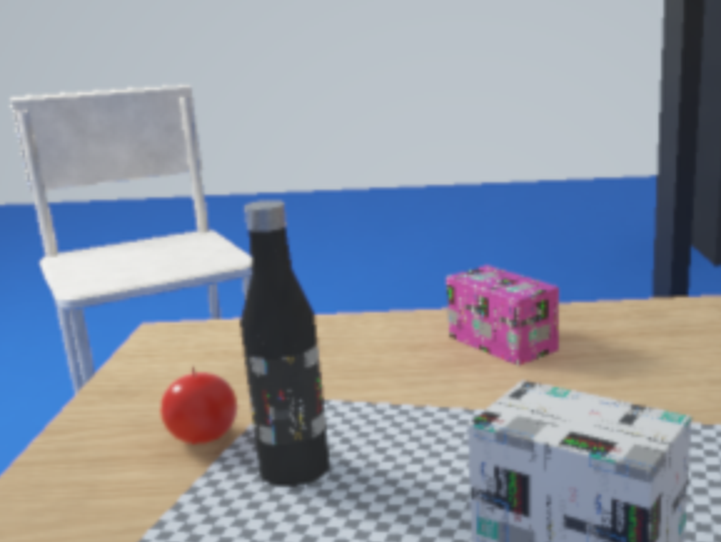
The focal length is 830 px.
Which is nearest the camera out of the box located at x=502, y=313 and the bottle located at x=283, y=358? The bottle
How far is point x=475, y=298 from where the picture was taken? 0.922 m
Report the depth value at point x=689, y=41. 1.967 m
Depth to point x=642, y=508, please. 0.387 m
